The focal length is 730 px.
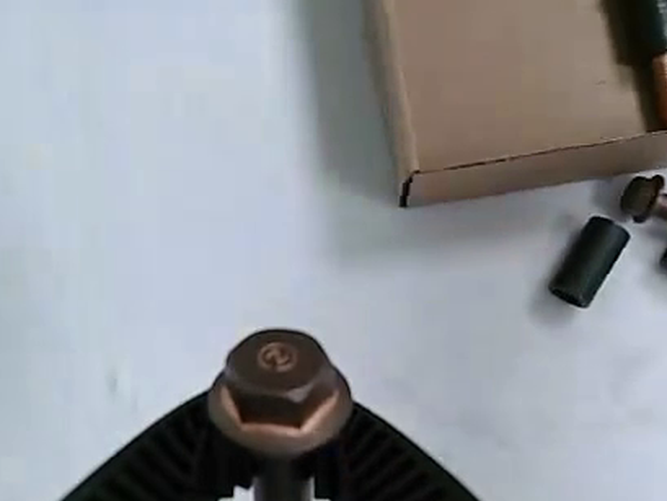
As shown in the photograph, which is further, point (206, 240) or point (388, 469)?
point (206, 240)

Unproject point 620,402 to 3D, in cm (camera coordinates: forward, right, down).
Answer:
(30.1, 11.7, 6.2)

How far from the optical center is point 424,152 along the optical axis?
32.4cm

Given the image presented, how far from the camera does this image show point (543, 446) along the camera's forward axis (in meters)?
0.30

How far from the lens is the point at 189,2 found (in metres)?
0.34

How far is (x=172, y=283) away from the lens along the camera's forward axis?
31.9 cm

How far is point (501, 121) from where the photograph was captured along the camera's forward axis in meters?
0.33

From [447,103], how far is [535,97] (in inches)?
1.48

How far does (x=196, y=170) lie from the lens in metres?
0.33

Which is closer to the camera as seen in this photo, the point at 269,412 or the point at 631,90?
the point at 269,412

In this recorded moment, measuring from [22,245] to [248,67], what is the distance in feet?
0.42

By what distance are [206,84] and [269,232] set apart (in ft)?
0.24

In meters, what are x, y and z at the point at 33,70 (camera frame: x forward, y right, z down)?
(0.338, -0.136, -0.081)

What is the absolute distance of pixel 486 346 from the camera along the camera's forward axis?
308 millimetres

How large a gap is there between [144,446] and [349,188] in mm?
220

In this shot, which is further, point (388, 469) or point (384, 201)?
point (384, 201)

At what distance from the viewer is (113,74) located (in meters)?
0.34

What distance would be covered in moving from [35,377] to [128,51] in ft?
0.49

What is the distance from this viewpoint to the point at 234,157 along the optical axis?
0.33 metres

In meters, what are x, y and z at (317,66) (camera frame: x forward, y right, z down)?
(0.333, -0.007, -0.082)

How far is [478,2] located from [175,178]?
0.15 meters
